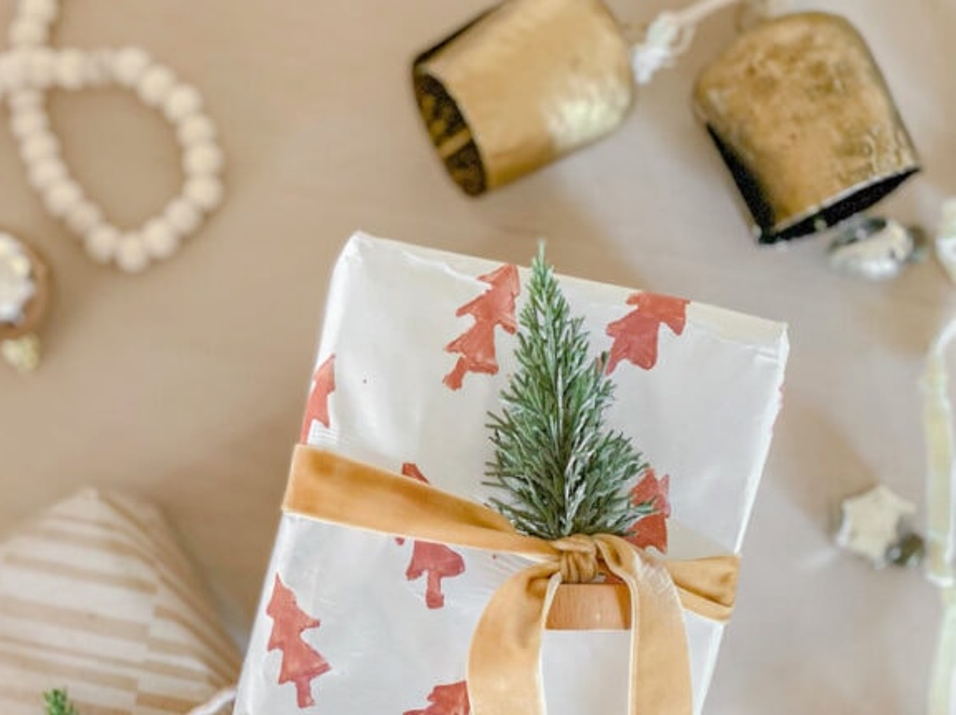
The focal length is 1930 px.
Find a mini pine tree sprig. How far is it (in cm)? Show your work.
Pixel: (559, 427)
Edge pixels: (539, 249), (572, 533)
Apparent span = √((572 − 539)² + (533 − 249)²) = 286 px
Real span ≈ 7.3 cm
Distance from the camera = focal length × real span ÷ apparent span = 1930 × 7.3 ÷ 286 = 49.3 cm
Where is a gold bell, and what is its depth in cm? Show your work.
Pixel: (804, 123)
Edge pixels: (756, 25), (849, 215)
Apparent span = √((849 − 756)² + (215 − 25)²) = 212 px
Real span ≈ 6.3 cm
Distance from the camera = focal length × real span ÷ apparent span = 1930 × 6.3 ÷ 212 = 57.4 cm
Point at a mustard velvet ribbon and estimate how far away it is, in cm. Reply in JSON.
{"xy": [526, 621], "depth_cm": 49.1}
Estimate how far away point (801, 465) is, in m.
0.61
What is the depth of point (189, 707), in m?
0.57
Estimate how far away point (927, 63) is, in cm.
61.4
